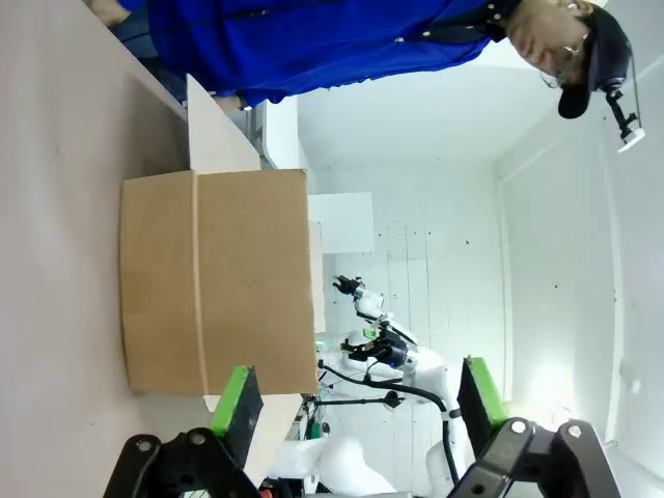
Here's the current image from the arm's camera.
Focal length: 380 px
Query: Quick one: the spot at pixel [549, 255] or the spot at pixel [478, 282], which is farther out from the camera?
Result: the spot at pixel [478, 282]
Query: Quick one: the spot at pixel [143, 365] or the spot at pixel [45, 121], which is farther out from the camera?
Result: the spot at pixel [143, 365]
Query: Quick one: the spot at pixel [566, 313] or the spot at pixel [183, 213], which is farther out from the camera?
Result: the spot at pixel [566, 313]
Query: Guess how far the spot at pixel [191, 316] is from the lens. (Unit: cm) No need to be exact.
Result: 37cm
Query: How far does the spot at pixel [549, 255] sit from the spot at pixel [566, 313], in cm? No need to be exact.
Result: 45cm
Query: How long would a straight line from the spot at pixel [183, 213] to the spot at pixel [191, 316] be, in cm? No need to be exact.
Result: 11cm
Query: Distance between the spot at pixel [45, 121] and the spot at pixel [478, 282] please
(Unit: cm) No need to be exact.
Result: 334cm
